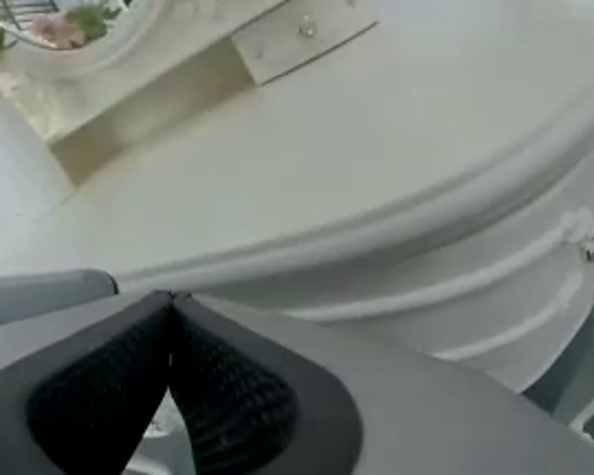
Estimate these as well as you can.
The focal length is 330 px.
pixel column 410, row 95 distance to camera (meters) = 0.209
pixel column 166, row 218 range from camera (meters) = 0.234
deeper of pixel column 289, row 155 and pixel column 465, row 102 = pixel column 289, row 155
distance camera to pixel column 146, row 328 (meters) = 0.099
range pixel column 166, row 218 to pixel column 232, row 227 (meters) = 0.075
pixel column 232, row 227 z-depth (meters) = 0.189
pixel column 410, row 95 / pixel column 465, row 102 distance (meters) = 0.043
